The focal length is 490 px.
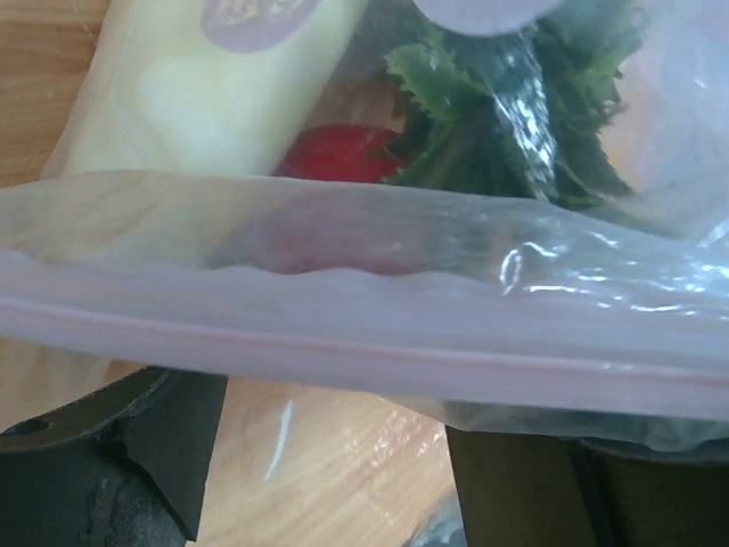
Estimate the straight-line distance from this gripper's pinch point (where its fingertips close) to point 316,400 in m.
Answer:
0.083

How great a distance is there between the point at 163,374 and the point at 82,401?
17 mm

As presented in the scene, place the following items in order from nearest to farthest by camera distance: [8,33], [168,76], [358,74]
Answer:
[8,33]
[168,76]
[358,74]

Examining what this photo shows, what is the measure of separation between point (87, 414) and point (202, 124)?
10.4 centimetres

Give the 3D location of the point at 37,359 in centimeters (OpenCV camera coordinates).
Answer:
(-9.5, 2.5, 13.6)

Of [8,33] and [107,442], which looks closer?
[107,442]

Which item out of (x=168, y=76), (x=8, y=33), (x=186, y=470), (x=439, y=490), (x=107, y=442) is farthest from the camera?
(x=439, y=490)

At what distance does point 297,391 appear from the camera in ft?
0.697

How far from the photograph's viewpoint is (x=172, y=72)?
0.147 metres

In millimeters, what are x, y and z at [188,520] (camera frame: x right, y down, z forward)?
(-40, 56, 108)

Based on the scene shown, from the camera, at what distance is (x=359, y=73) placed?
0.173 metres

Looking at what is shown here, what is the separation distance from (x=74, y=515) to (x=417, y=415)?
0.238m

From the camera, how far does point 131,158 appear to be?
14.6cm

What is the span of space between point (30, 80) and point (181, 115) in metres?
0.041

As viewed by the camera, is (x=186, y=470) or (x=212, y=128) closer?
(x=186, y=470)

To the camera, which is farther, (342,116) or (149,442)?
(342,116)

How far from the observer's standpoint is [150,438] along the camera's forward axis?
0.273ft

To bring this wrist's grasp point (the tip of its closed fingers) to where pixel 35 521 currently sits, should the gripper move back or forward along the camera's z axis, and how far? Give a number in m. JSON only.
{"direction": "back", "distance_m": 0.095}

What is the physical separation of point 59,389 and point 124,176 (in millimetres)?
66

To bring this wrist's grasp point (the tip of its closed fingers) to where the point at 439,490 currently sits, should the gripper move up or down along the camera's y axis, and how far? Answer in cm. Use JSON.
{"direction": "down", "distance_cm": 11.7}

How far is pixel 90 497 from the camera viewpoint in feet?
0.206

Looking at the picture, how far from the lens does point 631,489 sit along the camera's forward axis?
0.056 metres

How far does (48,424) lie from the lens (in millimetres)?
73

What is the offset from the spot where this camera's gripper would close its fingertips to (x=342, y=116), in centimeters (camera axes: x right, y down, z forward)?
(0.1, -7.5, 2.6)

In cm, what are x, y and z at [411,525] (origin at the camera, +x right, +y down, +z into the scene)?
(2.7, 14.8, 28.8)

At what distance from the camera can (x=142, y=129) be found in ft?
0.477

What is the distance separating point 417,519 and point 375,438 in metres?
0.075
